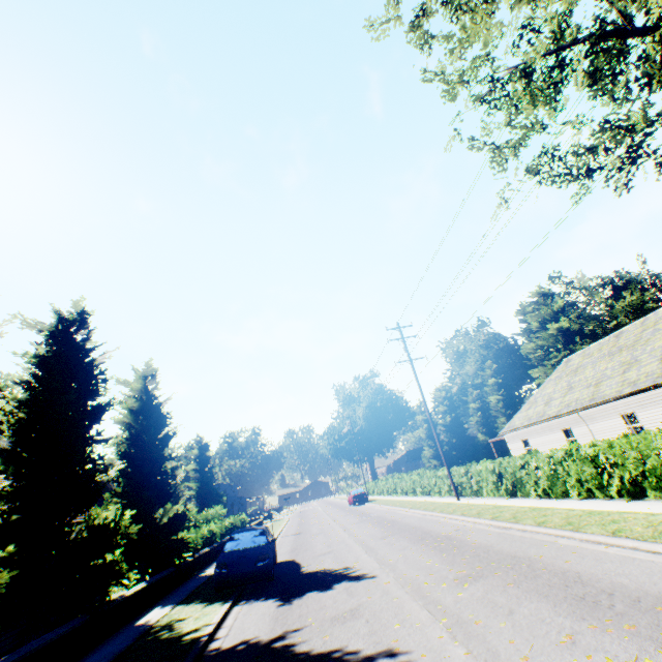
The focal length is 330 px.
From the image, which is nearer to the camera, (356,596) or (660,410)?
(356,596)

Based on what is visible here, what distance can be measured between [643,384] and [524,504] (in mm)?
10862

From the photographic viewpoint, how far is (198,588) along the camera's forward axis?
12.6 meters

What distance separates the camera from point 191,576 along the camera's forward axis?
15.6 m

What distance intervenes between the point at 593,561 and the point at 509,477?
386 inches

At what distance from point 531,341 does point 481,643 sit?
62712 millimetres

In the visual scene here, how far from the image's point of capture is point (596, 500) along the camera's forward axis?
36.1 ft

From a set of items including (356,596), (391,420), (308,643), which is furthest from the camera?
(391,420)

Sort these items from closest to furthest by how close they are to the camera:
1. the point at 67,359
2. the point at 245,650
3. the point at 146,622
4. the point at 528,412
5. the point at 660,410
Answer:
the point at 245,650, the point at 146,622, the point at 67,359, the point at 660,410, the point at 528,412

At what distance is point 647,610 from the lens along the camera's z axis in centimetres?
443

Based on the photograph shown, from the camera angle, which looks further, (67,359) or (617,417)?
(617,417)

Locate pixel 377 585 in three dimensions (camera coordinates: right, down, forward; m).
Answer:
(1.13, 6.24, 8.10)

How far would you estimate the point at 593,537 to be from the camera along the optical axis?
7.52 m

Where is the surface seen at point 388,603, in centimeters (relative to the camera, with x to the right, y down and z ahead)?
(118, 563, 683)

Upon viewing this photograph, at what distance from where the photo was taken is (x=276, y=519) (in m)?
46.9

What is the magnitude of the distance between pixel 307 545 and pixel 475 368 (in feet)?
196

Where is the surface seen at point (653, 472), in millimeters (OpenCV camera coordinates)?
(8700, 3812, 8938)

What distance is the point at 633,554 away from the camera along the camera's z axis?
631 centimetres

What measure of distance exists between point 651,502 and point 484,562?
538 cm

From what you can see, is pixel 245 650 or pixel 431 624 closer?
pixel 431 624

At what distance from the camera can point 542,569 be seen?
21.8 ft

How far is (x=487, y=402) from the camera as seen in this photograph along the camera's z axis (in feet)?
212

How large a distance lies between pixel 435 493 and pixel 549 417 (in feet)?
33.2
